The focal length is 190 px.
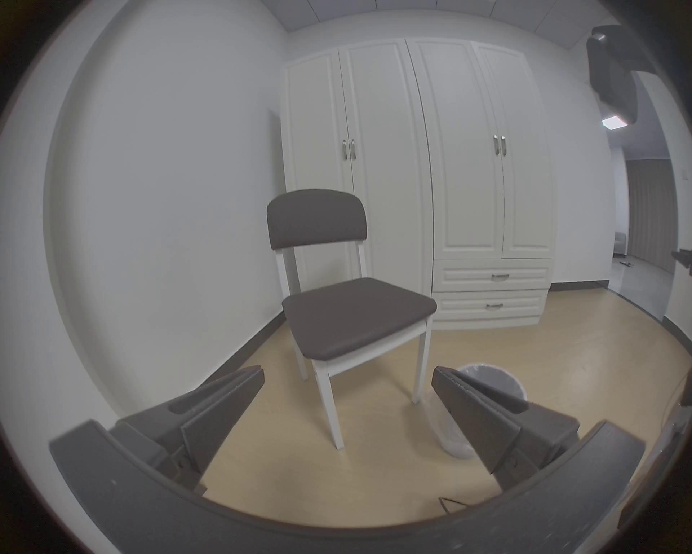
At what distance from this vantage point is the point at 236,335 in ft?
2.876

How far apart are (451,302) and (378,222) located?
611 mm

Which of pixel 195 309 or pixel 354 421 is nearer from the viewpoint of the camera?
pixel 354 421

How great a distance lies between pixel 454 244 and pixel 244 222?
1.139 metres

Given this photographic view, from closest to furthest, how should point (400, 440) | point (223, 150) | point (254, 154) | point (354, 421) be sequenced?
point (400, 440) → point (354, 421) → point (223, 150) → point (254, 154)

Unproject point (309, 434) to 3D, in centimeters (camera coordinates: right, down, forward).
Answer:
(-12.7, 54.6, 52.4)

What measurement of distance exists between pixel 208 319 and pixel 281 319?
1.977 ft

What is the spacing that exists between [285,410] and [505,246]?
1309 millimetres

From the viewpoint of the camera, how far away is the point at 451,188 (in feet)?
2.624

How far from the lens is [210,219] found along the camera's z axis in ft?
2.359

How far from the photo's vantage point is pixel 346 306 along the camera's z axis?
515mm

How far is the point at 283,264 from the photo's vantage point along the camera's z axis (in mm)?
640

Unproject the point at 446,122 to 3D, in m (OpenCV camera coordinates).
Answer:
(0.504, -0.781, 0.693)

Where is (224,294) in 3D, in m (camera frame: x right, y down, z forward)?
(-0.593, 0.081, 0.813)

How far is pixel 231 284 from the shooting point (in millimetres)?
857

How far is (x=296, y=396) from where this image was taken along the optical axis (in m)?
0.692

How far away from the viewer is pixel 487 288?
89.6cm

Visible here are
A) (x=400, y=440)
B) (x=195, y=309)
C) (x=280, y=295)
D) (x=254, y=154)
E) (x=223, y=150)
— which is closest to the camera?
(x=400, y=440)

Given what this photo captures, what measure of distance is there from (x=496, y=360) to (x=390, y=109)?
136.7cm

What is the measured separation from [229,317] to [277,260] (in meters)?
0.485

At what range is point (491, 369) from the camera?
43.9 centimetres

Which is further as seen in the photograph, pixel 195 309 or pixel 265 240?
pixel 265 240

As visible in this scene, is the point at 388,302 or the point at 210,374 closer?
the point at 388,302
